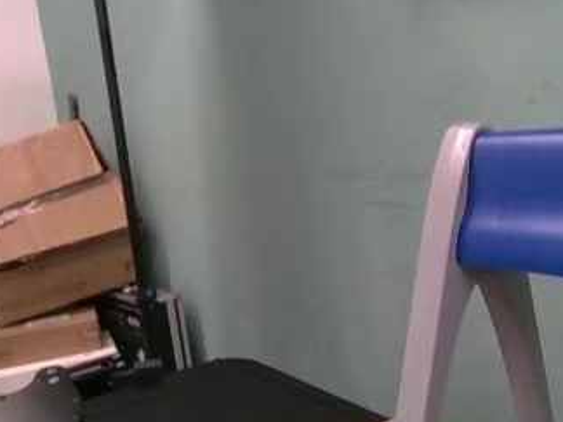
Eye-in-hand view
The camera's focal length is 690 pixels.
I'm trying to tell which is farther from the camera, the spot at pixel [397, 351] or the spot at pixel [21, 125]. The spot at pixel [21, 125].
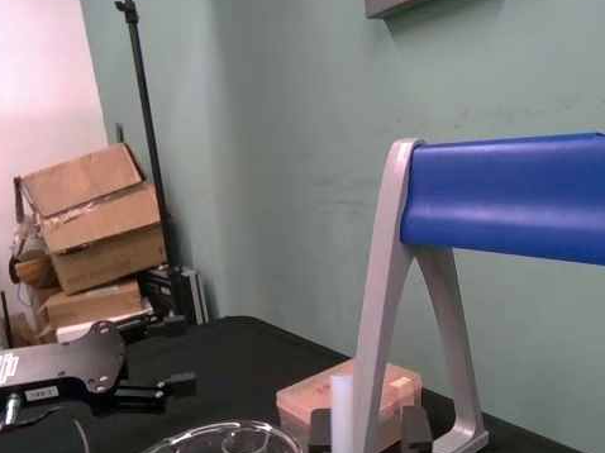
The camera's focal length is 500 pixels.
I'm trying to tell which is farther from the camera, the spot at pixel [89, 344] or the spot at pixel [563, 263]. The spot at pixel [563, 263].
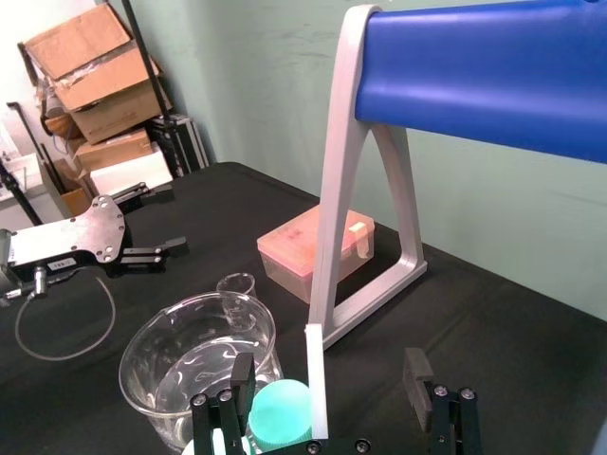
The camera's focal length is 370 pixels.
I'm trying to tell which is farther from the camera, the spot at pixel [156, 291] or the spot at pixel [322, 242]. The spot at pixel [156, 291].
